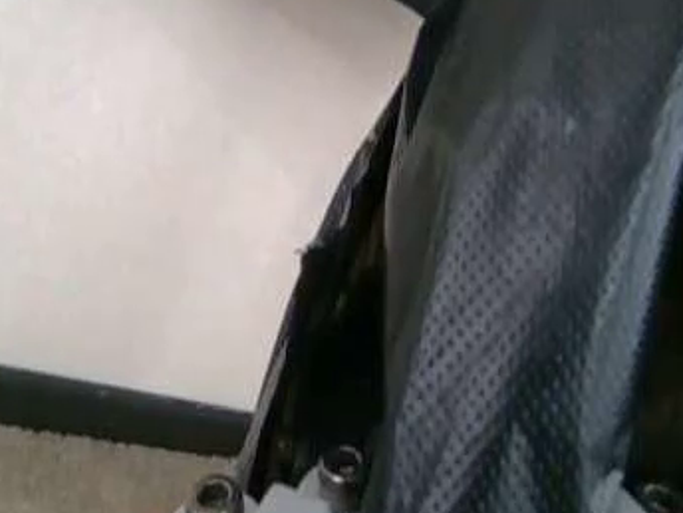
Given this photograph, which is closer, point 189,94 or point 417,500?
point 417,500

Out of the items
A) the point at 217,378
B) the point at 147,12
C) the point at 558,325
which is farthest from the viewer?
the point at 217,378

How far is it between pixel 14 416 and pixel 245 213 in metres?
0.246

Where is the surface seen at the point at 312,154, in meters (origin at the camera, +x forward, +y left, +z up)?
(0.482, 0.021, 0.056)

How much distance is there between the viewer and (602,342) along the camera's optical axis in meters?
0.076

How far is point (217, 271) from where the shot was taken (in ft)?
1.718

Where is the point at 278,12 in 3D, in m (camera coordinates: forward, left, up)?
(0.414, 0.039, 0.115)

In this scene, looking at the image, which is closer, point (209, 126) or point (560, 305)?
point (560, 305)

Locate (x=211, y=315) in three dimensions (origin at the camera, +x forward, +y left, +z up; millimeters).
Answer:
(549, 111, -39)

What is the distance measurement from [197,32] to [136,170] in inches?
3.57

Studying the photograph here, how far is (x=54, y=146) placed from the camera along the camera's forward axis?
0.422 m

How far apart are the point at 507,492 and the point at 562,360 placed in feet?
0.043

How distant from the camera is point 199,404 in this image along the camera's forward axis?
2.001 ft

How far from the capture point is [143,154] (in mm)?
445

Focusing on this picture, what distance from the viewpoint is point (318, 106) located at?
1.512ft

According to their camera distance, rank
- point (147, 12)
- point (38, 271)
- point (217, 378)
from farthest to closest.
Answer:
point (217, 378), point (38, 271), point (147, 12)

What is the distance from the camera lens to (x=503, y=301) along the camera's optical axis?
7.6 centimetres

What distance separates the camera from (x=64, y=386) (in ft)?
1.786

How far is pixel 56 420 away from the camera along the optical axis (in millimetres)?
557

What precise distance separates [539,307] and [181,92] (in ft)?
1.259

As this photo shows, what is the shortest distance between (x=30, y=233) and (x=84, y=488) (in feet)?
0.624

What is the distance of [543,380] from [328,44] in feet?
1.247

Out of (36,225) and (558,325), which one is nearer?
(558,325)
